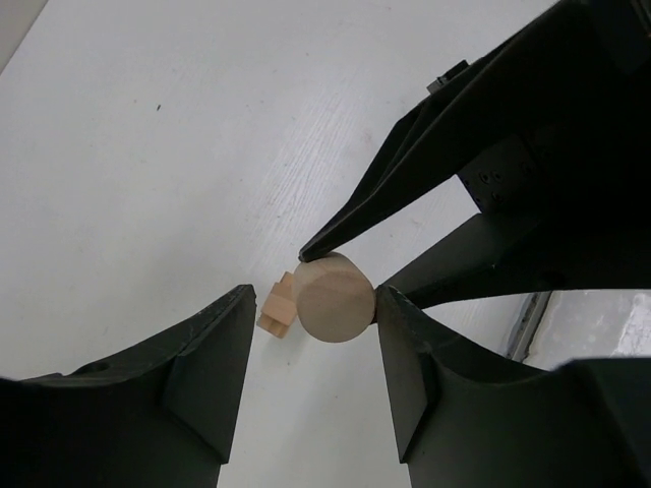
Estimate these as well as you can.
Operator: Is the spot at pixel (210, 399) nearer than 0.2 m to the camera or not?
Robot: yes
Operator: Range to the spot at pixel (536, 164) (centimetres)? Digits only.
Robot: 13.5
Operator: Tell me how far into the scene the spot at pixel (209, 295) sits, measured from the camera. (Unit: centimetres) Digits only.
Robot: 47.0
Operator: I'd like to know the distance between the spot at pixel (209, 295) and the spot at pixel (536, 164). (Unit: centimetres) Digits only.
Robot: 40.5
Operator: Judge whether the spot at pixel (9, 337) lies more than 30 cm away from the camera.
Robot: yes
